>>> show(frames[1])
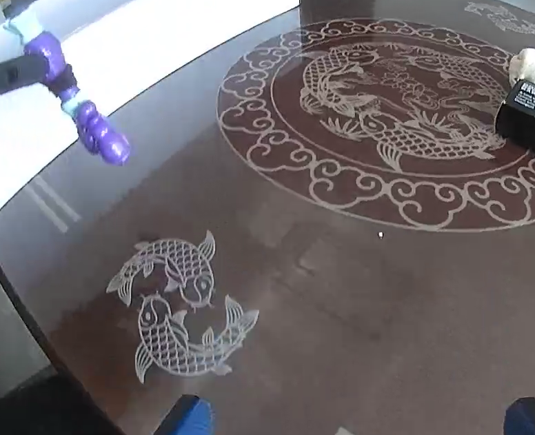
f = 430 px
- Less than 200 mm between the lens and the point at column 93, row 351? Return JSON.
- {"estimate": false}
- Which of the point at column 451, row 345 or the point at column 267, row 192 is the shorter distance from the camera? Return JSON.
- {"estimate": "point at column 451, row 345"}
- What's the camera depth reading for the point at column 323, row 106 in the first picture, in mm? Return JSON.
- {"estimate_mm": 375}
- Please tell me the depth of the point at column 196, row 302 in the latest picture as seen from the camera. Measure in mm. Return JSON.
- {"estimate_mm": 263}
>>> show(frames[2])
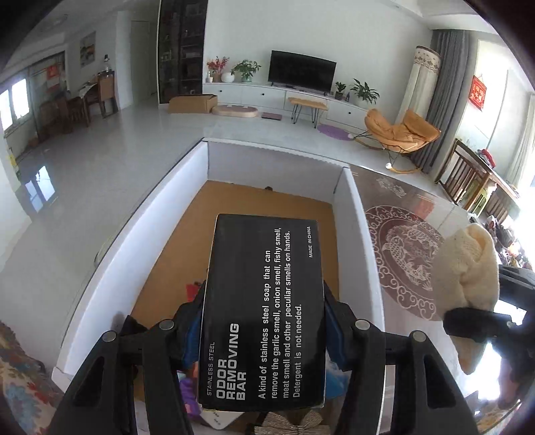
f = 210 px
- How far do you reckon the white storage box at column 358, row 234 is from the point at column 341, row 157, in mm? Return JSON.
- {"estimate_mm": 1849}
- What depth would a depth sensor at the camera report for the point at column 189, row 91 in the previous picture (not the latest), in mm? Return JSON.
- {"estimate_mm": 429}
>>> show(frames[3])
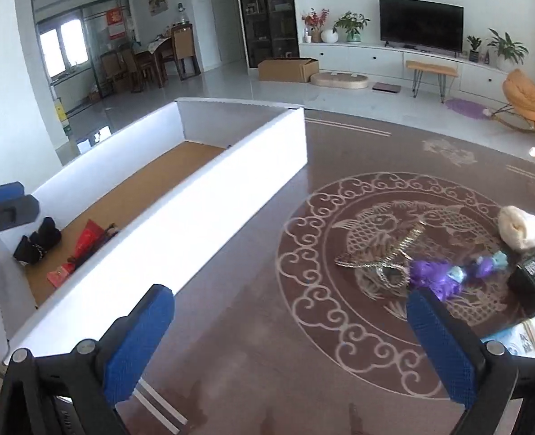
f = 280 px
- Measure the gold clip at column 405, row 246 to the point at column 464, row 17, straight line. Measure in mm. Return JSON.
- {"estimate_mm": 2884}
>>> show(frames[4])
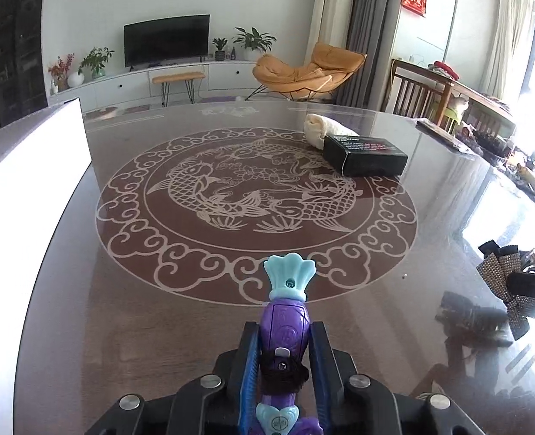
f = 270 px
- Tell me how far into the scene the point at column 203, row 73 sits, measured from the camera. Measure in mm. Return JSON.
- {"estimate_mm": 2414}
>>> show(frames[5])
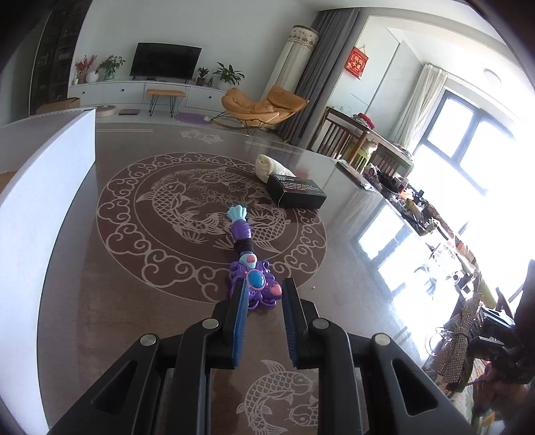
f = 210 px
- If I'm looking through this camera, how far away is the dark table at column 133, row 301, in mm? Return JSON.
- {"estimate_mm": 154}
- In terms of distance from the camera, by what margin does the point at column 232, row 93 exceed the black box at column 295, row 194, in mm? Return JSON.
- {"estimate_mm": 1509}
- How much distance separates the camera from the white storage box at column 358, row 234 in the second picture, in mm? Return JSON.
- {"estimate_mm": 269}
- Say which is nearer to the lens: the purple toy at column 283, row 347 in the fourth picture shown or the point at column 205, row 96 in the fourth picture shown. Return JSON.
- {"estimate": "purple toy at column 283, row 347 in the fourth picture shown"}
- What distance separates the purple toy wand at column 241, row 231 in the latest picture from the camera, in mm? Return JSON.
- {"estimate_mm": 230}
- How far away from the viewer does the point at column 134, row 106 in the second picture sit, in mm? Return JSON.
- {"estimate_mm": 2901}
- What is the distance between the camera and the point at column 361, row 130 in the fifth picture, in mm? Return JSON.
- {"estimate_mm": 1949}
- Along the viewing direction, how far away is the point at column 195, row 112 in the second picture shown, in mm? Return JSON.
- {"estimate_mm": 2388}
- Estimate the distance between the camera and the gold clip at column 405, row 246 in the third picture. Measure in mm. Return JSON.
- {"estimate_mm": 281}
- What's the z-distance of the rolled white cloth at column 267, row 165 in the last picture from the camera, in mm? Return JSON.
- {"estimate_mm": 361}
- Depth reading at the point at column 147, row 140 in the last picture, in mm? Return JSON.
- {"estimate_mm": 379}
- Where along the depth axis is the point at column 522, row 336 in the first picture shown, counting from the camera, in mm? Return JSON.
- {"estimate_mm": 210}
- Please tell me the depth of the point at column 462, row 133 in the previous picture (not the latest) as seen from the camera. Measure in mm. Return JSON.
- {"estimate_mm": 814}
